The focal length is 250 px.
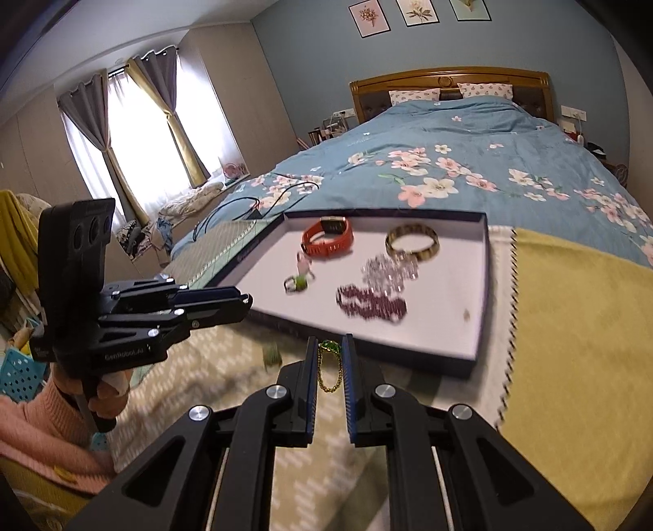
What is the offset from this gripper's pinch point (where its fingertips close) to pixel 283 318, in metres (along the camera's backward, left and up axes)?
(-0.077, 0.038, 0.007)

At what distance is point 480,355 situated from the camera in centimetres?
15.7

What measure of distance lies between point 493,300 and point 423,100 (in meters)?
1.977

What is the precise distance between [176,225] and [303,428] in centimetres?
229.1

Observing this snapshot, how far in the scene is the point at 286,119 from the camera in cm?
248.0

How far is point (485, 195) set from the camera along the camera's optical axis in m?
0.450

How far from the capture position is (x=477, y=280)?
0.684ft

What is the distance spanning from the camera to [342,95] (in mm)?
1996

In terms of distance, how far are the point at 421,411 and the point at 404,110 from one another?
200.6 centimetres

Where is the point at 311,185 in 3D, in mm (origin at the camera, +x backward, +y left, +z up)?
(-908, 63, 373)

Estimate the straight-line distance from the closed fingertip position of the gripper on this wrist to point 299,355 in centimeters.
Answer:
8.9

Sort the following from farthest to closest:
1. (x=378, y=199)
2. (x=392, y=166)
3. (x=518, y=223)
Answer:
(x=392, y=166)
(x=378, y=199)
(x=518, y=223)

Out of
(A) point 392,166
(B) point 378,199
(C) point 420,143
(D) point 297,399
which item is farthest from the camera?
(C) point 420,143

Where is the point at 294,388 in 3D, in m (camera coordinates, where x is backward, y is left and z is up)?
(-0.084, 0.012, -0.038)

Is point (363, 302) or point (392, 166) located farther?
point (392, 166)

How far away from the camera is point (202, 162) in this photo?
2.145 meters

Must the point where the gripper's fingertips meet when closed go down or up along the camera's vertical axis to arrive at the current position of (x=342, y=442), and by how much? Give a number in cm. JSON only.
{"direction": "down", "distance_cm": 7.0}

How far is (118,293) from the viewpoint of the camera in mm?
151

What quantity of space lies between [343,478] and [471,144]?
1.070 metres

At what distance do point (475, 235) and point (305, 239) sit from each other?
213 mm

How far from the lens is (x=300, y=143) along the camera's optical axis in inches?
105.03

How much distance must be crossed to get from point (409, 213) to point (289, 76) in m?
2.889

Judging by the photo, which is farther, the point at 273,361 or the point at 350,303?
the point at 350,303

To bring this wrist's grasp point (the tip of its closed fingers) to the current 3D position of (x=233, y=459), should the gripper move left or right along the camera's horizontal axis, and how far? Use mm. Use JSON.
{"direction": "left", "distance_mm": 25}

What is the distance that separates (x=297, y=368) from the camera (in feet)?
0.312

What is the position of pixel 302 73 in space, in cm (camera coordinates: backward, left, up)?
(-198.2, 27.7, 224.0)

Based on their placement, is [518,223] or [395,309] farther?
[518,223]
